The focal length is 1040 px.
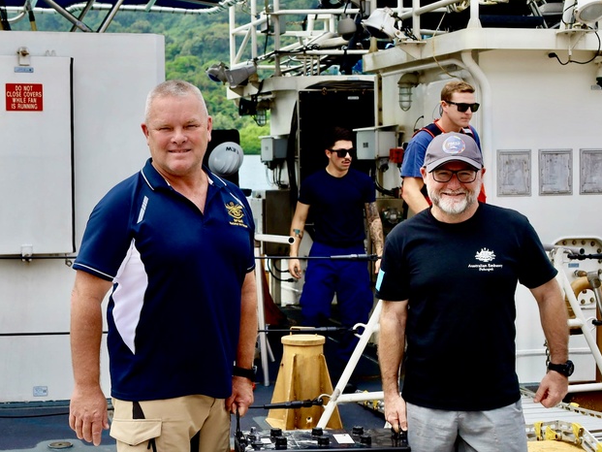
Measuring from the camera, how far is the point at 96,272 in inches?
134

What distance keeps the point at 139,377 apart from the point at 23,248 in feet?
11.2

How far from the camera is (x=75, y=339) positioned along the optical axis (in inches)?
136

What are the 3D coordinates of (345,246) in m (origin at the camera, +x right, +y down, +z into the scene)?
(0.33, 0.16, 7.76)

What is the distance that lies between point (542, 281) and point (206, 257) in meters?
1.35

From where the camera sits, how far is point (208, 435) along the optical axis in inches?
144

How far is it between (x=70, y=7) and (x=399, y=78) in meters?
3.81

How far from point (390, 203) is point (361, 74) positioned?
447 cm

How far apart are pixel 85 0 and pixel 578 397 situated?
6.21 meters

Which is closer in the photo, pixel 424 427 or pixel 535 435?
pixel 424 427

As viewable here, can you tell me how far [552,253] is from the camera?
20.5 feet

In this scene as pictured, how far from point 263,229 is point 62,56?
16.7ft

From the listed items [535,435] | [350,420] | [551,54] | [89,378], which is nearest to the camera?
[89,378]

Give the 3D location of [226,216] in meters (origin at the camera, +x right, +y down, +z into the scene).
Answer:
(-0.26, -0.03, 3.66)

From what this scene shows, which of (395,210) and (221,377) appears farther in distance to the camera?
(395,210)

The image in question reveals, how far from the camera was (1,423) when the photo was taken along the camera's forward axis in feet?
20.7

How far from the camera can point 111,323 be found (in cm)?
351

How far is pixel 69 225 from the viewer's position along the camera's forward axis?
6739 millimetres

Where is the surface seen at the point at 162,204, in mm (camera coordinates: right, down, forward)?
(-469, -74, 3504)

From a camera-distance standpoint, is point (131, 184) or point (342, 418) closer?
point (131, 184)

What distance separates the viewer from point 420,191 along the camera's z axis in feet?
19.4

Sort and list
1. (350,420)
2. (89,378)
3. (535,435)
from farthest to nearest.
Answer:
(350,420), (535,435), (89,378)

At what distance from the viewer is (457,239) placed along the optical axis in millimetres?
3943
